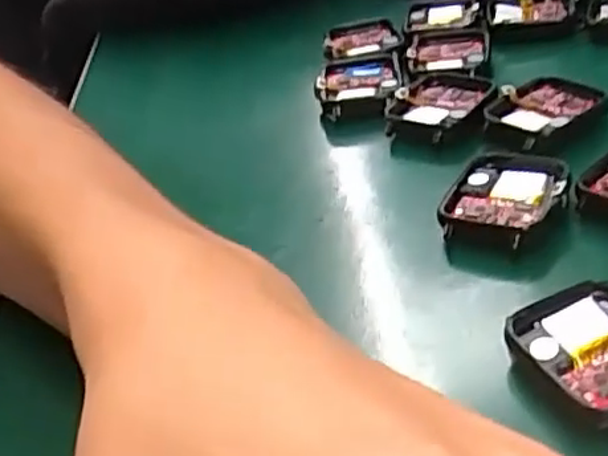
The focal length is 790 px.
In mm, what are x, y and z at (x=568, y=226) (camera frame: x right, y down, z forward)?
(87, -1, 252)

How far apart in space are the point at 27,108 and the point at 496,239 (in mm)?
163

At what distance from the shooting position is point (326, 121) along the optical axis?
0.350 meters

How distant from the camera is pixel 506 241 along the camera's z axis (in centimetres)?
24.3

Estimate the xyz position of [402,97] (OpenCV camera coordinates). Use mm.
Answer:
(42, -55, 331)

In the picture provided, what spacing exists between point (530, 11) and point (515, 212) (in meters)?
0.176

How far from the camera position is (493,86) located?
1.059ft

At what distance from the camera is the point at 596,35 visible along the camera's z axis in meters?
0.366

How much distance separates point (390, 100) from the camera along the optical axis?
1.086ft

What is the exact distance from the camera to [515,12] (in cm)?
39.0

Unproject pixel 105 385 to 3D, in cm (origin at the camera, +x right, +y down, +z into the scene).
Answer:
(-3.6, 2.9, 14.7)

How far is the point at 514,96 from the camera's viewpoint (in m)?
0.313

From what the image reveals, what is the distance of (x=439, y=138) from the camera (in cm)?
30.4

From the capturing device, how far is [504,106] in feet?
1.026

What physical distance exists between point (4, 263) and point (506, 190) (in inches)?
6.39
